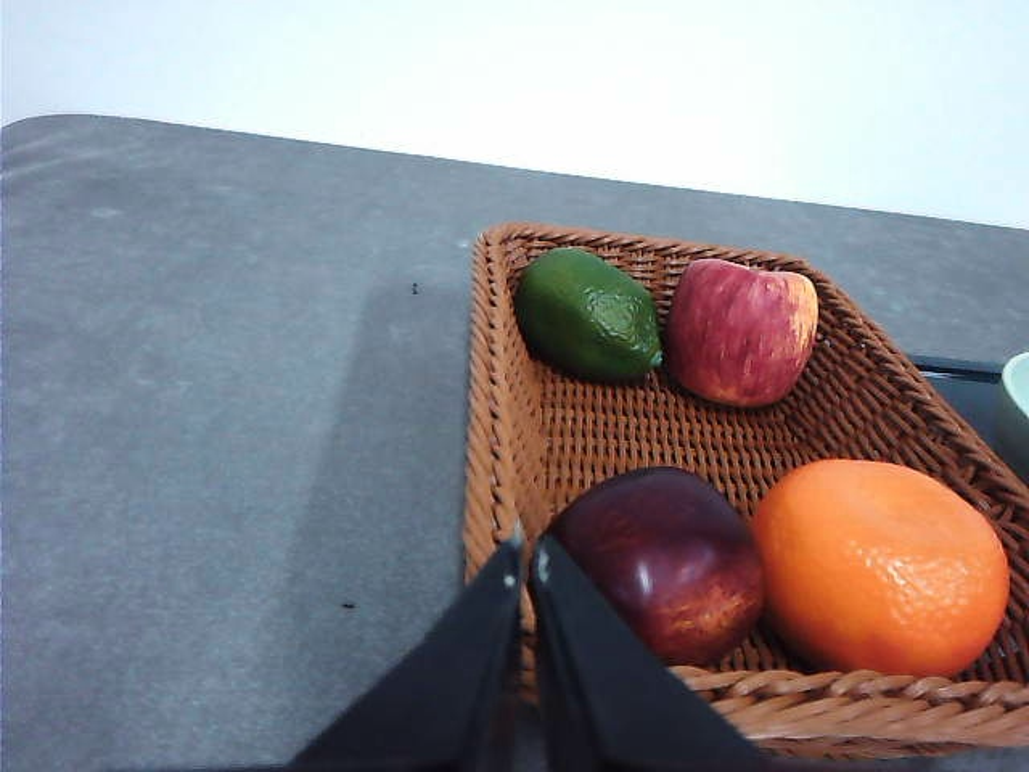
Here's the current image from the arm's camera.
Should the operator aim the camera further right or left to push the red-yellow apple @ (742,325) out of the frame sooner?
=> left
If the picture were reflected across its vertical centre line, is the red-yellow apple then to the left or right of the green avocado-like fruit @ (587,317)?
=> left
